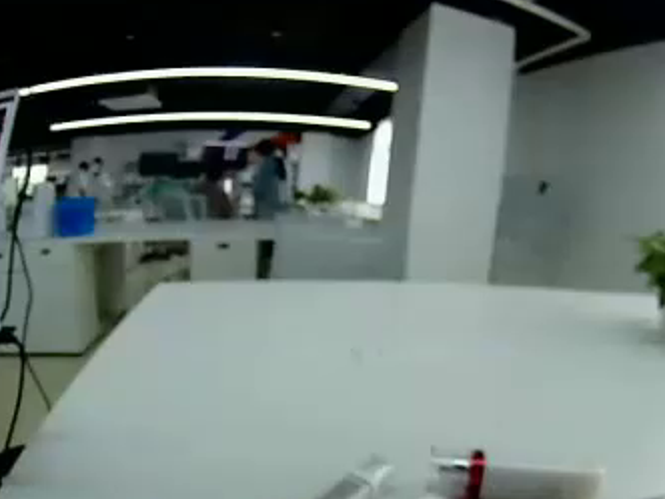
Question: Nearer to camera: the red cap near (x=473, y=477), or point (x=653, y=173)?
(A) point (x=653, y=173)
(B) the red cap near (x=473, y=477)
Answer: B

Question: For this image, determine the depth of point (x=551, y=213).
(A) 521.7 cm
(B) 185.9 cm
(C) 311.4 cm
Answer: C

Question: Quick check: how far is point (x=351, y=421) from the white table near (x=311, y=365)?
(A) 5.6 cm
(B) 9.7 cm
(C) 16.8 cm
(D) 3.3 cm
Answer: C

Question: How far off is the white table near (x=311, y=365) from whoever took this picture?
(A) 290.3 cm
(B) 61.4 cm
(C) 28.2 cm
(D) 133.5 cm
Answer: B

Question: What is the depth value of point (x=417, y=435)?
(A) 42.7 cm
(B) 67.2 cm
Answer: A

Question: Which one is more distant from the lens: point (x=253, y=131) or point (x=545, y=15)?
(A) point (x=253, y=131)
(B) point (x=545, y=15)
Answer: A

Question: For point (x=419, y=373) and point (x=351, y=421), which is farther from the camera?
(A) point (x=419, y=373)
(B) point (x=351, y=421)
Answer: A

